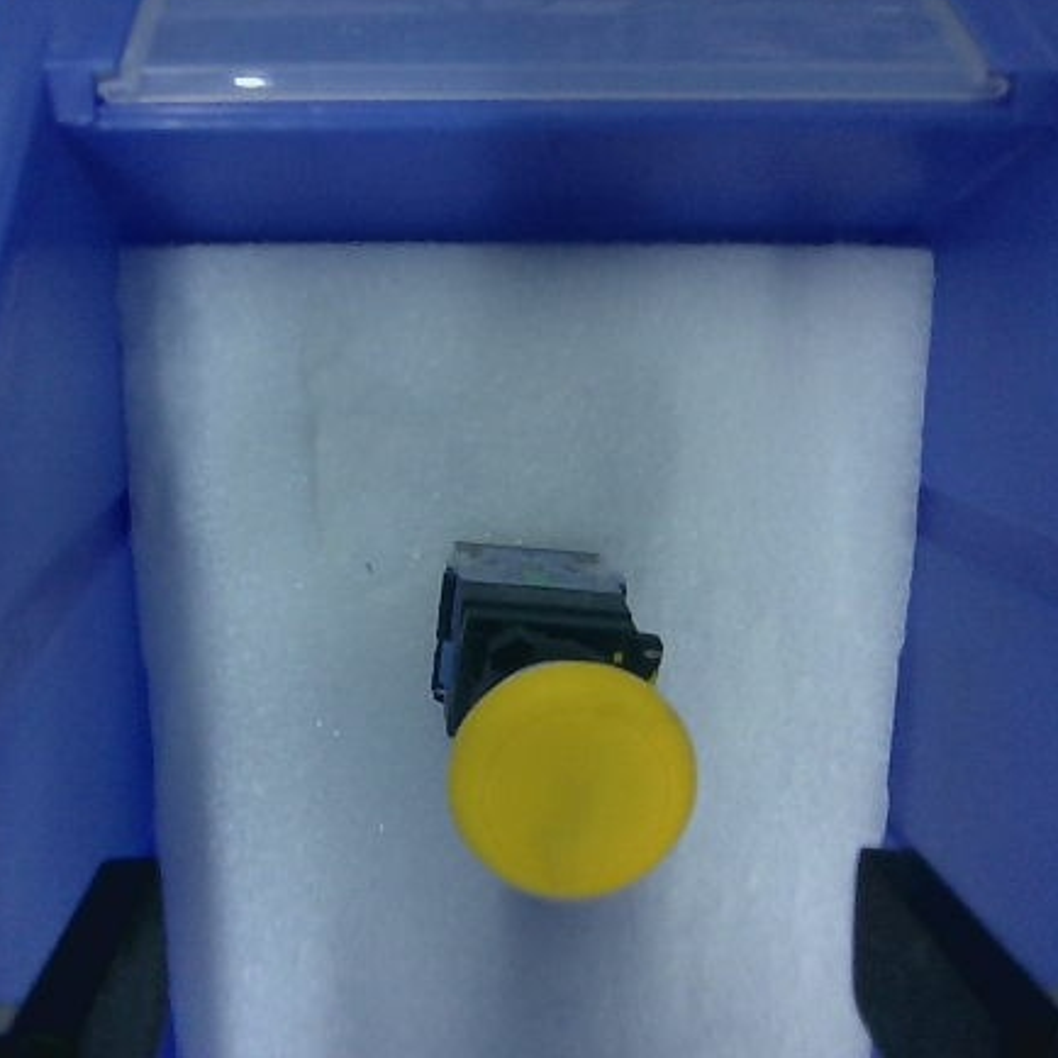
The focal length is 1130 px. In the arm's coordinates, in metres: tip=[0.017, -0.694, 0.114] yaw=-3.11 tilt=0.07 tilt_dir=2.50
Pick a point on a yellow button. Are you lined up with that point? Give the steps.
Yellow button: pixel (574, 778)
Spot straight below the gripper: (489, 842)
Error right in the picture ≈ 0.013 m
Error up in the picture ≈ 0.010 m
Picture right, in the arm's axes = (cos(yaw), sin(yaw)) = (cos(-3.11), sin(-3.11)) = (-1.000, -0.032)
Picture up, in the arm's axes = (-sin(yaw), cos(yaw)) = (0.032, -1.000)
Move = error right × picture right + error up × picture up = 0.013 × (-1.000, -0.032) + 0.010 × (0.032, -1.000) = (-0.013, -0.010) m
Goal = tip + move = (0.017, -0.694) + (-0.013, -0.010) = (0.004, -0.704) m
Distance to move = √((-0.013)² + (-0.010)²) = 0.016 m
Lined up (within 0.02 m)? 0.016 < 0.02, so yes
